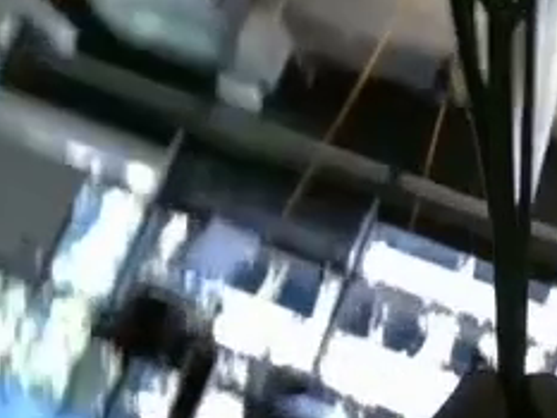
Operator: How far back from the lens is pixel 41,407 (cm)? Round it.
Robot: 451 cm
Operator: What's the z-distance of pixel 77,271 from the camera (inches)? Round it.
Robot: 188 in
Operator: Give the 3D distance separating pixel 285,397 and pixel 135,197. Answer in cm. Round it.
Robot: 153 cm
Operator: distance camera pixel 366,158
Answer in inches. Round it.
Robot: 186 in
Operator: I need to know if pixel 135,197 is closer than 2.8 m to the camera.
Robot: Nope
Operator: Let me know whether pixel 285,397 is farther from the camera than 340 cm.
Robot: Yep
